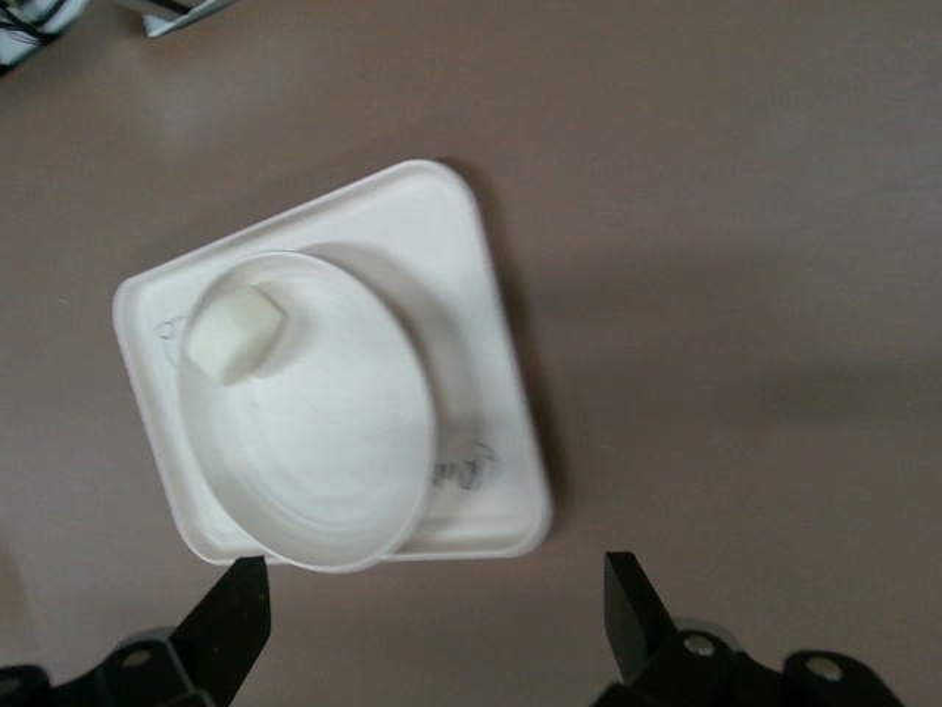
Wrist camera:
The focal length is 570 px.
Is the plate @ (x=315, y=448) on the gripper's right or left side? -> Left.
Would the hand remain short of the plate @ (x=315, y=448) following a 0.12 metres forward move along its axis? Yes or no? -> Yes.
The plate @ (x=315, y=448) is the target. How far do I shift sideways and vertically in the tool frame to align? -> Left: 0.092 metres, then down: 0.026 metres.
